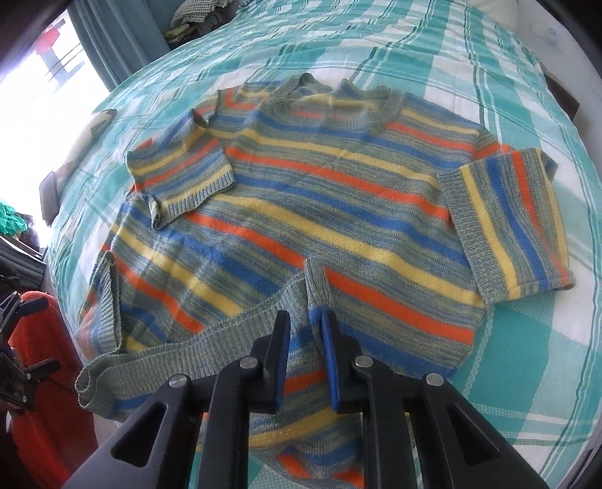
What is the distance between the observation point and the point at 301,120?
0.212 metres

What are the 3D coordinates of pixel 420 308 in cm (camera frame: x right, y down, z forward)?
(7.4, 3.2, 13.1)

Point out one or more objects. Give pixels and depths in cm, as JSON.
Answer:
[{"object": "whole sweater", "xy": [301, 196], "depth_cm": 17.5}]

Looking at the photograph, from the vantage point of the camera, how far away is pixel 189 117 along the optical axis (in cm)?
20.1

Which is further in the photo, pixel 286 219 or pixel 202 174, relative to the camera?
pixel 202 174

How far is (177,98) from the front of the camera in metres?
0.323

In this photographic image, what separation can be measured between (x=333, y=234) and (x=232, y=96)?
10.86 inches

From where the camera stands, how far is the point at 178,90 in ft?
1.095

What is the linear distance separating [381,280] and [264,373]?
97mm

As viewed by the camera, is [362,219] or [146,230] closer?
[362,219]

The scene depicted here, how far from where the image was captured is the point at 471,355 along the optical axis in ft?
0.371

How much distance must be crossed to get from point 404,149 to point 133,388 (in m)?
0.292

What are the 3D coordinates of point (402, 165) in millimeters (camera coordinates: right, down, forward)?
(83, -79, 171)

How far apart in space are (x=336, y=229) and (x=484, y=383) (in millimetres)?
155

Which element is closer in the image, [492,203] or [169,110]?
[492,203]

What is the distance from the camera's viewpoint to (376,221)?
158 mm

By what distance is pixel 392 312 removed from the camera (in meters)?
0.134

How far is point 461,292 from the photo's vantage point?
12.8 cm
